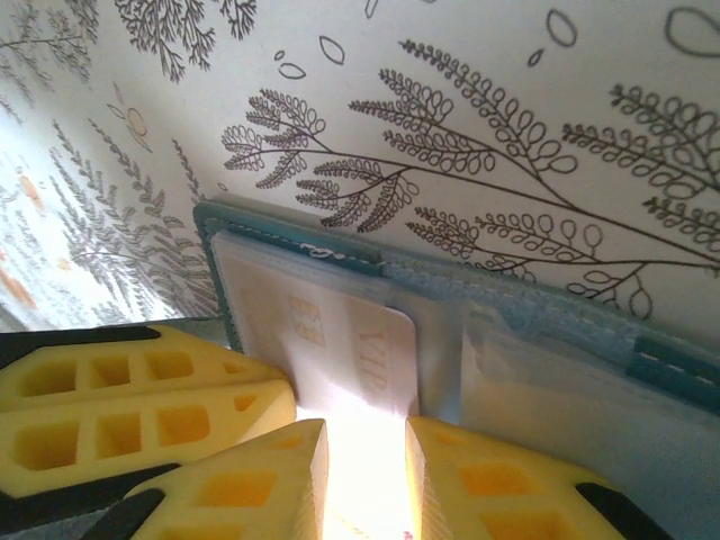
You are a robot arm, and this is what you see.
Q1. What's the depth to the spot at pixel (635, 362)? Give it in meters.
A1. 0.060 metres

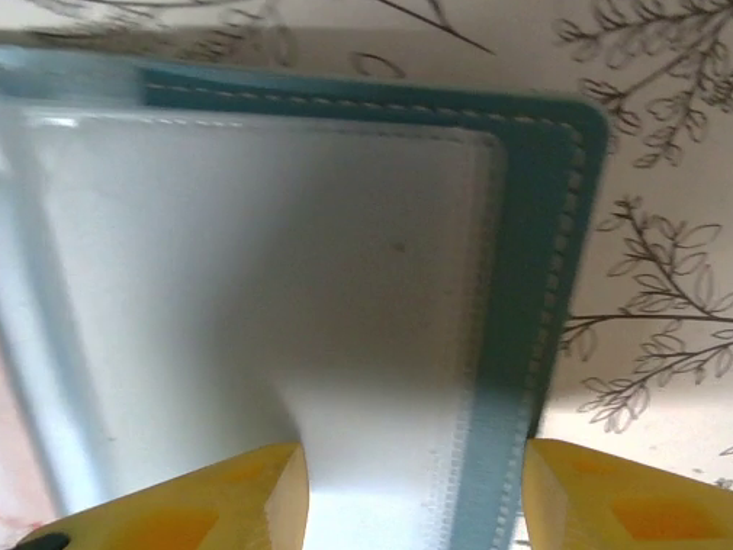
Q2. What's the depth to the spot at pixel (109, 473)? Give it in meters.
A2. 0.106 metres

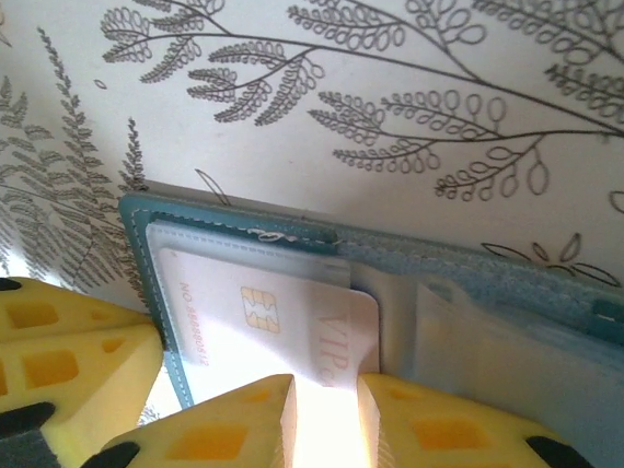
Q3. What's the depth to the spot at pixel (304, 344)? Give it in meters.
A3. 0.096 metres

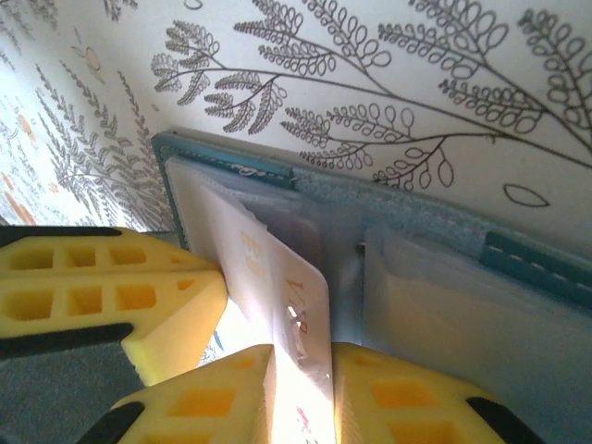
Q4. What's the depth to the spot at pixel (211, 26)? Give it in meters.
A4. 0.080 metres

